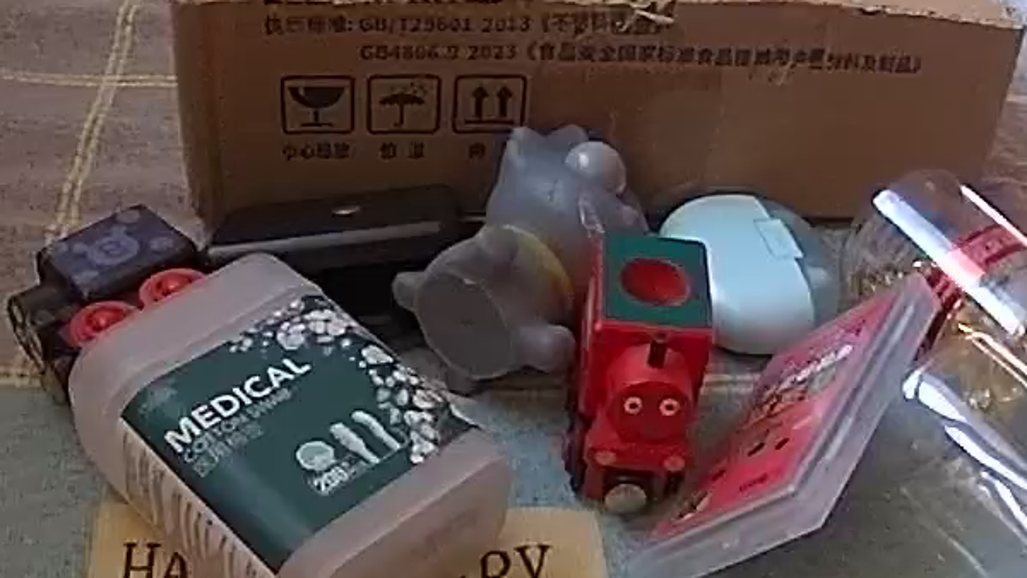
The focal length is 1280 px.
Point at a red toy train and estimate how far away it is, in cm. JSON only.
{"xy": [641, 375], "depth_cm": 27.8}
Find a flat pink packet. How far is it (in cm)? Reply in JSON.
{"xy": [777, 460], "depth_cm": 26.4}
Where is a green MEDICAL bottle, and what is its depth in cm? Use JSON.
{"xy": [290, 452], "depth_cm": 26.2}
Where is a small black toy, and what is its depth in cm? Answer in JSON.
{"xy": [101, 281], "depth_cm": 32.4}
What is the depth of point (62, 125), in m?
0.423
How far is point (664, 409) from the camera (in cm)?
28.1
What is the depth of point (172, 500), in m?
0.266
